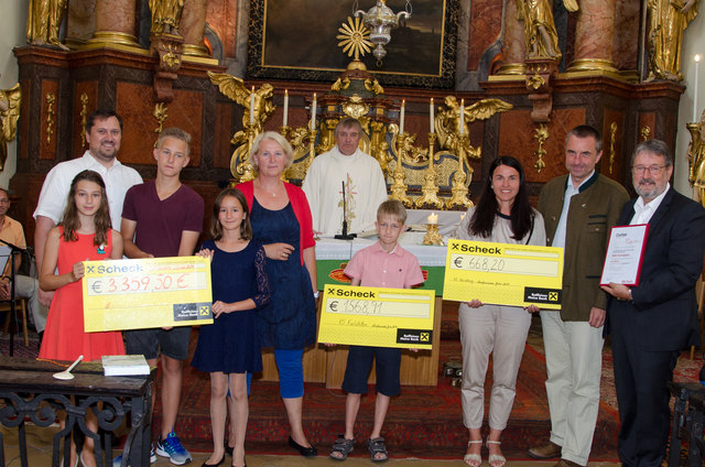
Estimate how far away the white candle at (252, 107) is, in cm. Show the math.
Edges: (252, 85), (252, 128)
True size ≈ 39.4 cm
Size in the image = 128 − 85 = 43 px
Focal length ≈ 720 px
Depth = focal length × true size / size in the image = 720 × 39.4 / 43 = 659.7 cm
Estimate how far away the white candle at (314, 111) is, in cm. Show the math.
Edges: (314, 92), (313, 130)
True size ≈ 37.1 cm
Size in the image = √((314 − 313)² + (130 − 92)²) = 38 px
Depth = focal length × true size / size in the image = 720 × 37.1 / 38 = 702.9 cm
